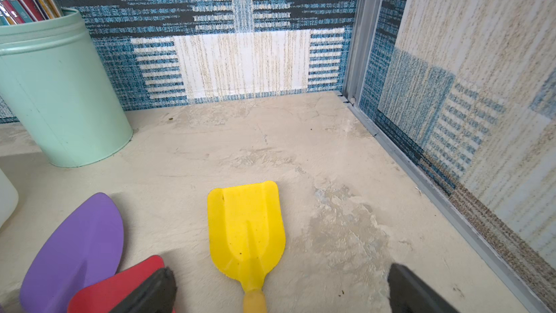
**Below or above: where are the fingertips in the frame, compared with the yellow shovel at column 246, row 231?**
below

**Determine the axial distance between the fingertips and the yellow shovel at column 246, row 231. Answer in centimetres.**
10.7 centimetres

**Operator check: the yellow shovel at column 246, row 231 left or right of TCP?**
left

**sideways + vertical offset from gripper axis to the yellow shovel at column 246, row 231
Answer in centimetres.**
left 3.4 centimetres, down 8.0 centimetres

